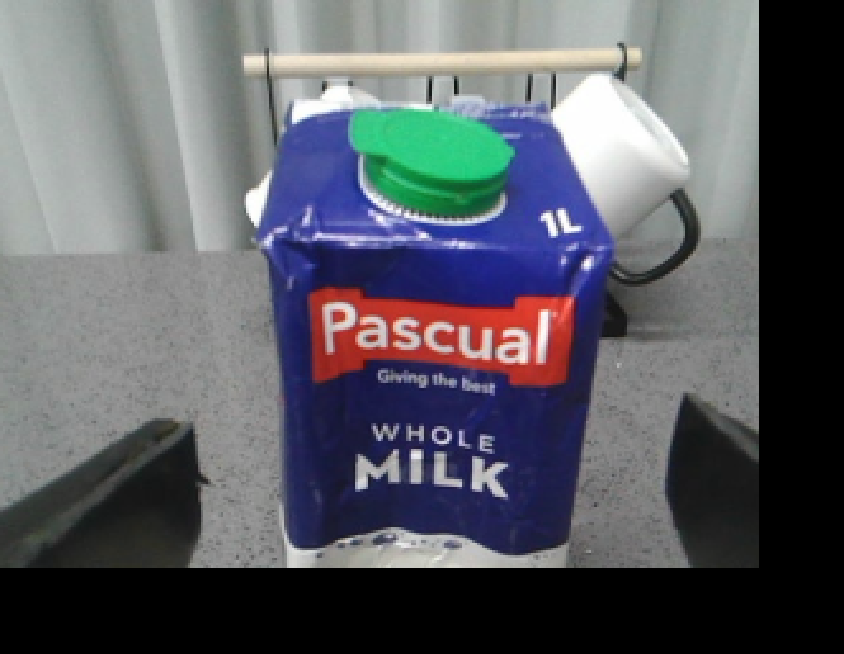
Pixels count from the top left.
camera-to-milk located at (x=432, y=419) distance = 15 centimeters.
